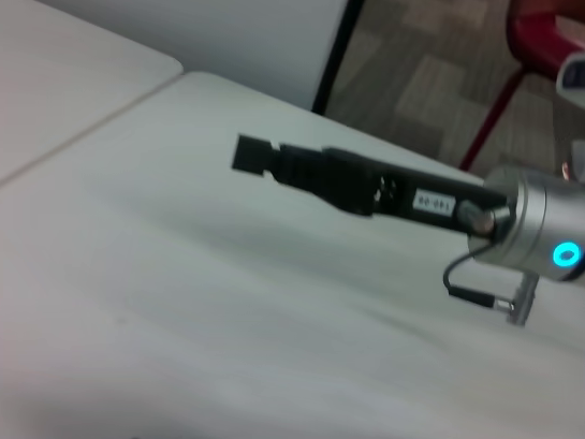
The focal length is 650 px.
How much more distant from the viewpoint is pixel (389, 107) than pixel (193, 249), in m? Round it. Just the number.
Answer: 2.0
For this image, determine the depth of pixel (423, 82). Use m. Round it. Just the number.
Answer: 2.8
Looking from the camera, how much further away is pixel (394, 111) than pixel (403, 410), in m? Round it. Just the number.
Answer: 2.1
